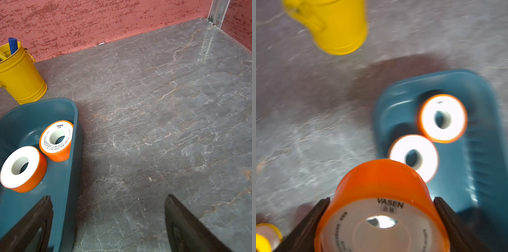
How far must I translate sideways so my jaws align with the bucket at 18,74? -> 20.5cm to the left
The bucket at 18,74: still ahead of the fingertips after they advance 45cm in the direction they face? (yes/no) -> no
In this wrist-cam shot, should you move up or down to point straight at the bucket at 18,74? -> up
